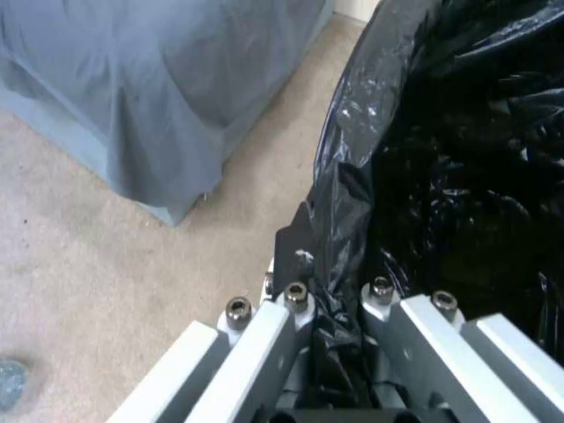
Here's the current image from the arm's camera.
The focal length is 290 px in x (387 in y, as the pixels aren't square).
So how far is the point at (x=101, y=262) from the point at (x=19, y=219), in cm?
22 centimetres
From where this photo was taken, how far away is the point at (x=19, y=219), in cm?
59 centimetres
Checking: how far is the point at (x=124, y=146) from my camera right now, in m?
0.37 metres
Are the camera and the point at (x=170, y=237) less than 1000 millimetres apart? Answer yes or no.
Yes
